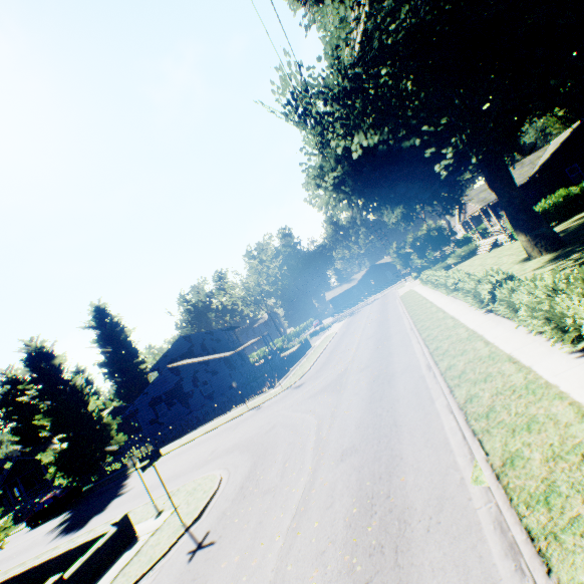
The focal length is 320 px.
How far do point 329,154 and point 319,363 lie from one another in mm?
15959

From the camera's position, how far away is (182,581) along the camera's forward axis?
7861mm

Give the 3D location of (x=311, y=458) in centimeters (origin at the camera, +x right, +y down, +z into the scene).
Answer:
(64, 521, 1023)

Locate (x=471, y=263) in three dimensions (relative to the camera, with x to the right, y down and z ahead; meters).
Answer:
(18.83, -3.01, 32.97)

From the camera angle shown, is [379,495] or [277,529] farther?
[277,529]

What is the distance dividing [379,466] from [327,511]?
5.12 feet

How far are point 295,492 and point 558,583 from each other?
6.39 metres

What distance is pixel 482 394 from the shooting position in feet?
25.8

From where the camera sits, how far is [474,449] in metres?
6.21

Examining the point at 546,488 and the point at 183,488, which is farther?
the point at 183,488

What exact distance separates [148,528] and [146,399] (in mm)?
25249

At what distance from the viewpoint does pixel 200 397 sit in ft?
116

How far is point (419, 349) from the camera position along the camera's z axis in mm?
14675

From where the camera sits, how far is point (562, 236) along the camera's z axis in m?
20.6

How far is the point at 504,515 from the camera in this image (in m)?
4.59

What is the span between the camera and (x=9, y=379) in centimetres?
5275

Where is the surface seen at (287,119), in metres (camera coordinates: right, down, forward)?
(-0.17, -7.63, 14.02)

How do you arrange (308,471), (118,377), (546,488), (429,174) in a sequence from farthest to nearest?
(118,377)
(429,174)
(308,471)
(546,488)

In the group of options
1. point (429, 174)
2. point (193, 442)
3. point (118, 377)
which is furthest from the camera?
point (118, 377)

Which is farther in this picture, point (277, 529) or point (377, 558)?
point (277, 529)

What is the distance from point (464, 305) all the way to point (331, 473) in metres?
12.7

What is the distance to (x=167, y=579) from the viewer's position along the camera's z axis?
8.33 m

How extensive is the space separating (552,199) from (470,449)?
29.7m
